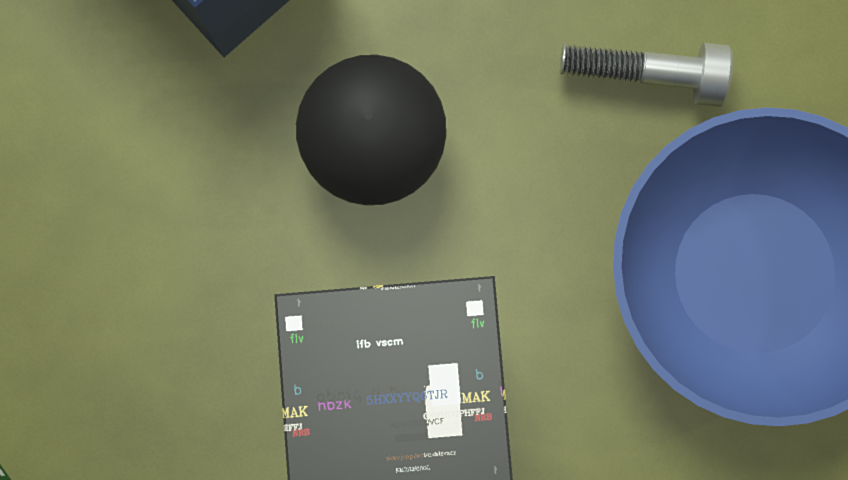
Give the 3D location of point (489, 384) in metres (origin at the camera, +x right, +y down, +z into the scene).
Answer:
(0.019, 0.042, 0.448)

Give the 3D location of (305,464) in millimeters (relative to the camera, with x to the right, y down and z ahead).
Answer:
(-34, 64, 446)

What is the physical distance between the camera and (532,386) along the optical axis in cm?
57.3

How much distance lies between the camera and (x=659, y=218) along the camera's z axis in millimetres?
567

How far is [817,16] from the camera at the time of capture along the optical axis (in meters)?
0.59

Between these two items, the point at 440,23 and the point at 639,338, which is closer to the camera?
the point at 639,338

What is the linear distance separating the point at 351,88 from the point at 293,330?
115 millimetres

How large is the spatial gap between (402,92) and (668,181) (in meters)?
0.10

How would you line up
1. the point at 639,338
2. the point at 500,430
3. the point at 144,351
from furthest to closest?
the point at 144,351
the point at 639,338
the point at 500,430

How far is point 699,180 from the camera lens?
0.57m

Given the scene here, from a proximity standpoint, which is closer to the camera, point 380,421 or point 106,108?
point 380,421

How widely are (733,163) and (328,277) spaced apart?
15.5 centimetres

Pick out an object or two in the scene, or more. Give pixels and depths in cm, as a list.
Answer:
- bolt (659, 69): 56.9 cm
- bowl (743, 266): 57.4 cm

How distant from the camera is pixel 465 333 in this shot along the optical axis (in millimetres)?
450

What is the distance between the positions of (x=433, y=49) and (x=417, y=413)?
0.611 feet

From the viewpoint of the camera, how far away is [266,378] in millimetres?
574

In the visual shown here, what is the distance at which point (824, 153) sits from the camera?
0.56 metres

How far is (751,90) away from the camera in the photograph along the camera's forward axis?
58.5cm
